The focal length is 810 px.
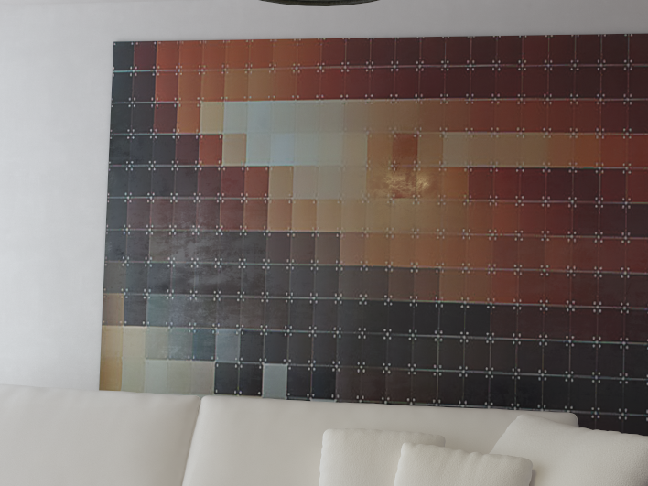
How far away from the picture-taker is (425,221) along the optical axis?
136 inches

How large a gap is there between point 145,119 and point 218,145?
1.20 ft

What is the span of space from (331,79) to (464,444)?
171cm

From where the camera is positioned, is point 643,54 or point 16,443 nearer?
point 16,443

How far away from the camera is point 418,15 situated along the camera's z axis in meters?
3.52

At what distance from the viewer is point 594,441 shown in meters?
2.28

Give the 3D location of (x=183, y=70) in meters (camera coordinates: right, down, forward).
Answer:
(-0.63, -0.77, 3.67)

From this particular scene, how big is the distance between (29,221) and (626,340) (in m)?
2.67

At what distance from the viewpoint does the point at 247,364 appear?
3531 millimetres

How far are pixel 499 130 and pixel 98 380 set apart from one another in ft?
6.81

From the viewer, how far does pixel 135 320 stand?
3626mm

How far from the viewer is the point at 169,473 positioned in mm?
2712

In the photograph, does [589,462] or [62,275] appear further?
[62,275]

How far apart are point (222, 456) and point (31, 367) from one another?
56.2 inches

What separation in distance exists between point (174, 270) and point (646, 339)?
2022 mm

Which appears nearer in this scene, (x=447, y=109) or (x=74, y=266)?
(x=447, y=109)

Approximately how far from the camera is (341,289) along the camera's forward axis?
3.49 m

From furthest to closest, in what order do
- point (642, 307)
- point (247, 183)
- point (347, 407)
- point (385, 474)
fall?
point (247, 183) → point (642, 307) → point (347, 407) → point (385, 474)

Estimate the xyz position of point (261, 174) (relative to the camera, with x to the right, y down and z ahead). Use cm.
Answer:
(-27, -30, 358)

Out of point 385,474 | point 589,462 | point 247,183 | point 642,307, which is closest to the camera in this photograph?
point 589,462

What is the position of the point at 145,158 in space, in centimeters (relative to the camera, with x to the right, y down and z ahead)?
(-80, -38, 367)

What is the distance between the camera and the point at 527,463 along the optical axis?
2.28 meters

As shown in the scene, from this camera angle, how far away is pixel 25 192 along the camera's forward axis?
12.4 ft
